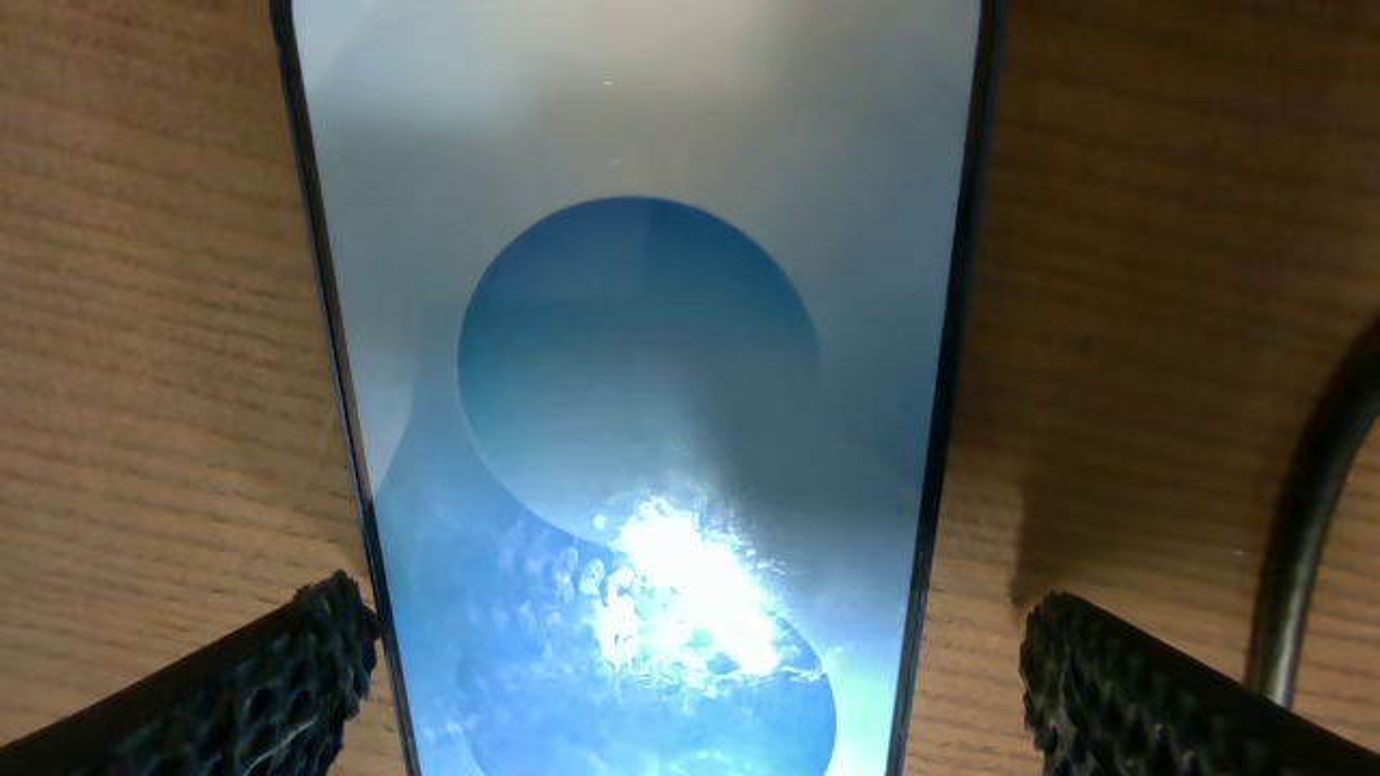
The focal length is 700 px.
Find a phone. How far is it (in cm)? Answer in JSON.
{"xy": [639, 190], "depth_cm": 7.8}
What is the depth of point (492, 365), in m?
0.09
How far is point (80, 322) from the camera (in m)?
0.09
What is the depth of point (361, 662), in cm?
9.6
